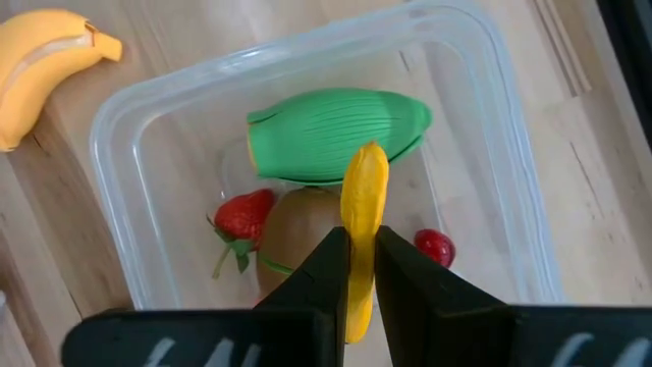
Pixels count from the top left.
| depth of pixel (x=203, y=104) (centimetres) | 20 |
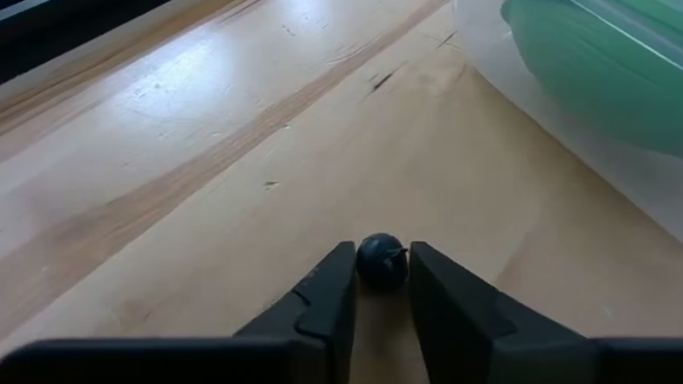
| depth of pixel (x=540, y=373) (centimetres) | 4 |
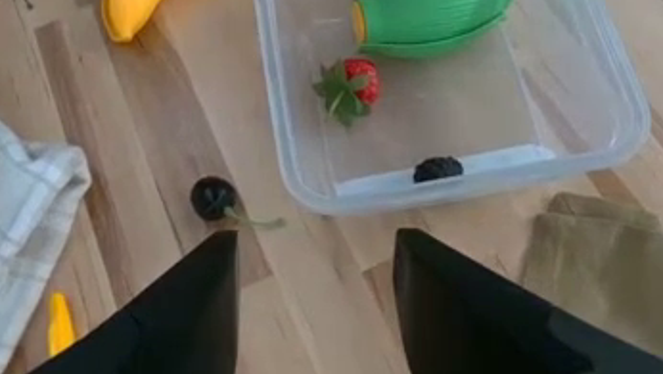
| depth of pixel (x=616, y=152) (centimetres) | 29 |
